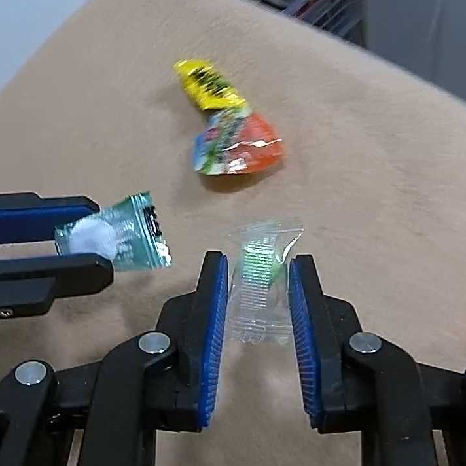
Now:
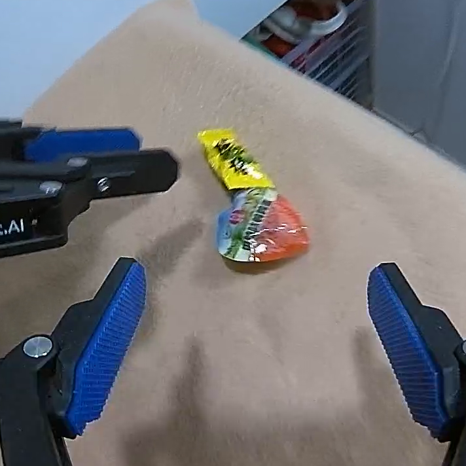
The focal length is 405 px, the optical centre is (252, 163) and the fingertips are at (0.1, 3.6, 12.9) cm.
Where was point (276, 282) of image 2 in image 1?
[251, 199]
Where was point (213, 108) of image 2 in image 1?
[192, 44]
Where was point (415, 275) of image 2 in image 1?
[396, 191]
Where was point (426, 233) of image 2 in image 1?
[407, 147]
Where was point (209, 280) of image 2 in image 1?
[185, 202]
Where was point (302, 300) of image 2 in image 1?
[278, 216]
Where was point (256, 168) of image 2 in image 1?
[232, 92]
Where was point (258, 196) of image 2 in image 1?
[233, 114]
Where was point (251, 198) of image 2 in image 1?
[226, 117]
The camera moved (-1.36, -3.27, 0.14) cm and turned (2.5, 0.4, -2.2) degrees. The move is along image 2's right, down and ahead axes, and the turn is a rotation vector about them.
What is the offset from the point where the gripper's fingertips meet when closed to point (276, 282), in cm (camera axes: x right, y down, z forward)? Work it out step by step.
Match in image 1: (251, 199)
Lens distortion: small
With the camera's turn undone = (251, 199) rotated by (-2.5, -0.4, 2.2) degrees = (246, 217)
Parallax in y = 217 - 282 = -65 px
Pixels from centre = 217 - 163 = 54 px
Depth = (focal length · move down - pixels from centre · move ahead) / parallax = (405 · (-3.27) - 54 · 0.14) / (-65) = (-1324.35 - 7.56) / (-65) = -1331.91 / (-65) = 20.5 cm
Right of the camera ≈ 1.2 cm
Down from the camera ≈ 6.2 cm
From the fingertips = (right, down, depth) - fingertips = (1.2, 6.2, 20.5) - (0.1, 3.6, 12.9) = (1.1, 2.6, 7.6) cm
Is that point where the fingertips would close? no
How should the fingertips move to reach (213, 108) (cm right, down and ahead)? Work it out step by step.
Match in image 1: (192, 44)
Lens distortion: too large to triangulate
Depth by eye ≈ 25.8 cm
Right of the camera = (x - centre x) · depth / focal length = (213 - 252) · 25.8 / 405 = -2.5 cm
Down from the camera = (y - centre y) · depth / focal length = (108 - 163) · 25.8 / 405 = -3.5 cm
From the fingertips = (right, down, depth) - fingertips = (-2.5, -3.5, 25.8) - (0.1, 3.6, 12.9) = (-2.6, -7.1, 12.9) cm
Is that point where the fingertips would close? no
